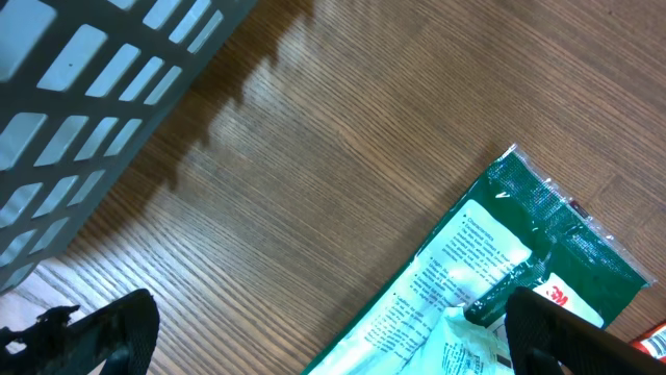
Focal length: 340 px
[request] How far is the green packet at (516,238) in front of your fingers, counting only the direction they point? Roughly is fine. Tell me briefly.
[reply] 0.11 m.
[request] For alignment with the green packet at (516,238), would you move the gripper left or right? Tell me briefly.
[reply] Right, I think.
